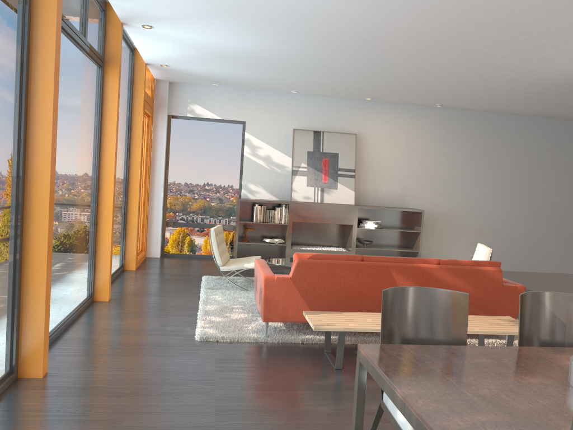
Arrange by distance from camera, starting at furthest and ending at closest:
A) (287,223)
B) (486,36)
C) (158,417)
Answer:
(287,223)
(486,36)
(158,417)

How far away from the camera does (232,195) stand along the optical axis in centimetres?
927

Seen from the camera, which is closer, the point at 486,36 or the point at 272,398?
the point at 272,398

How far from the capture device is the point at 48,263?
3.49m

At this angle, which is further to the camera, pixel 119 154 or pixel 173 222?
pixel 173 222

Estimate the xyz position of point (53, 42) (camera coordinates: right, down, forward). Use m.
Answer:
(-1.58, -1.14, 3.37)

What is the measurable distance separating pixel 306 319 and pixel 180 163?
558cm

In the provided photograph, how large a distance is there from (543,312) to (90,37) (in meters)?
4.68

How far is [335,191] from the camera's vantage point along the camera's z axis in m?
9.13

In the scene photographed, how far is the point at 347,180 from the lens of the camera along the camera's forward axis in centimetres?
919

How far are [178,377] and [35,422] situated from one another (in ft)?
3.37

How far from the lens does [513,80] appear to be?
7032mm

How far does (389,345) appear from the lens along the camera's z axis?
247cm

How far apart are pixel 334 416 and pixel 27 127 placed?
2815mm

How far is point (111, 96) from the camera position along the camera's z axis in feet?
18.2

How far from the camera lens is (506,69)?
6.45 meters

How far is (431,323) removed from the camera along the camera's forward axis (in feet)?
8.76

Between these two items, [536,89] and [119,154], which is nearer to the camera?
[119,154]

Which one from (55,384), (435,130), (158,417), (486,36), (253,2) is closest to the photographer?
(158,417)

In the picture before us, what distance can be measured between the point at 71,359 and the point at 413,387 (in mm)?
2953

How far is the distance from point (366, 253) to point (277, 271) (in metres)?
2.03

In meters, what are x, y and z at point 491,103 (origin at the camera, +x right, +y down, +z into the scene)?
(3.68, -1.92, 8.92)

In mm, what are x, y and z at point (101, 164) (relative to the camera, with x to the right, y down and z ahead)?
(-2080, -521, 5582)
